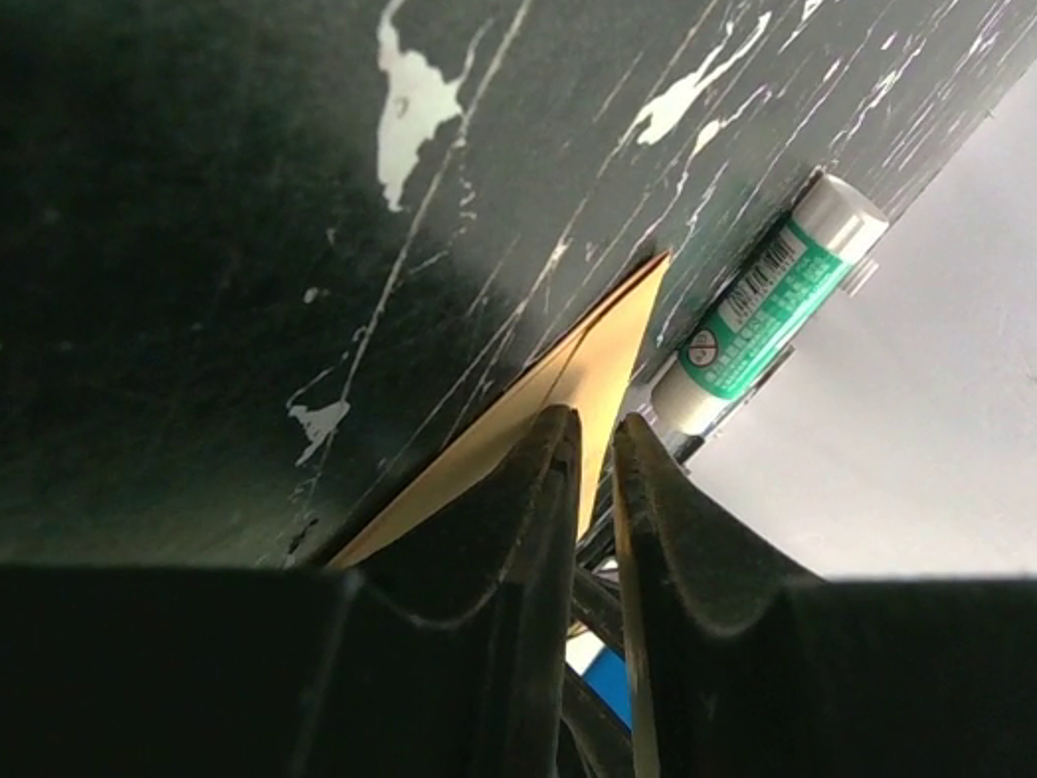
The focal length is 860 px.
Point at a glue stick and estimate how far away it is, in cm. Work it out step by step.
Position in the image: (816, 244)
Opposite edges: (668, 423), (860, 194)
Span in the image = sqrt((860 - 668)^2 + (423 - 194)^2) = 299 px
Real span: about 7.5 cm
Distance from the camera = focal length * real span / span in the image = 860 * 7.5 / 299 = 21.6 cm
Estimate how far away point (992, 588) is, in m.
0.033
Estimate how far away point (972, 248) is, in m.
0.740
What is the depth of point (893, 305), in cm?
79.6
